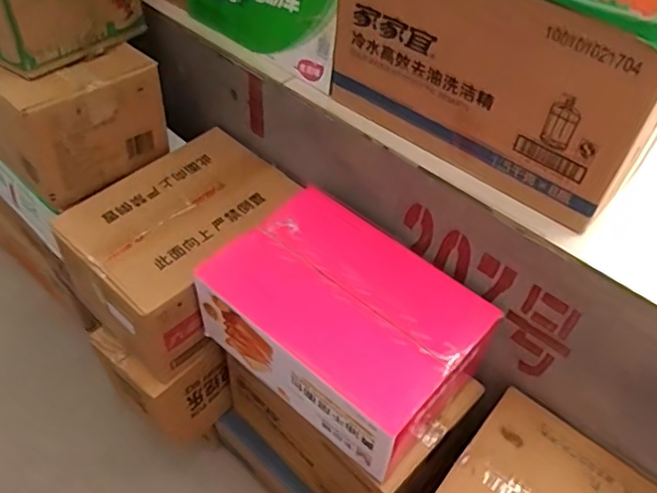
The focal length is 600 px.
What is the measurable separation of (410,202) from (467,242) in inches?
4.28

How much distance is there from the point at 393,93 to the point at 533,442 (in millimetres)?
554

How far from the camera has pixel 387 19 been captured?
0.80 meters

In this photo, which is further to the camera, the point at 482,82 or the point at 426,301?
the point at 426,301

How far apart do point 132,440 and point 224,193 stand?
0.73m

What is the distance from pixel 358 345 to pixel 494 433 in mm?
268

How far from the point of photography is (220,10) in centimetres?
102.9

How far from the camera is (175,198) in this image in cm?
103.7

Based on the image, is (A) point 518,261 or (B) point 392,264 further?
(B) point 392,264

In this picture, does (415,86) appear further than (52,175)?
No

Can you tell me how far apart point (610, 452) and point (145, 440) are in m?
1.01

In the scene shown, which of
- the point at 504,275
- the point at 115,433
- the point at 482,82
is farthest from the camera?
the point at 115,433

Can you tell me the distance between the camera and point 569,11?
0.64 metres

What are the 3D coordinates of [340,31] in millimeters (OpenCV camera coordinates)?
(18, -314, 874)

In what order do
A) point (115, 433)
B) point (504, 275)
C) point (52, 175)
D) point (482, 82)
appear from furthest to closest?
point (115, 433)
point (52, 175)
point (504, 275)
point (482, 82)

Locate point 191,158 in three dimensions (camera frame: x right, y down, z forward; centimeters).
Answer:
(-25.2, -16.2, 109.8)

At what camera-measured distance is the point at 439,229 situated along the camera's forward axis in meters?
0.90

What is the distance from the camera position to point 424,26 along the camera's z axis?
2.514 ft

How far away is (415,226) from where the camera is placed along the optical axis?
939mm

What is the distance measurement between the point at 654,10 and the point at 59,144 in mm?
836

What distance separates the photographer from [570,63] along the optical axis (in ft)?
2.20

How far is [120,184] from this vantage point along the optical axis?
1.04 meters

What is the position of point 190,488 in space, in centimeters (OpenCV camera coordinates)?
(-29.4, 51.3, 127.0)
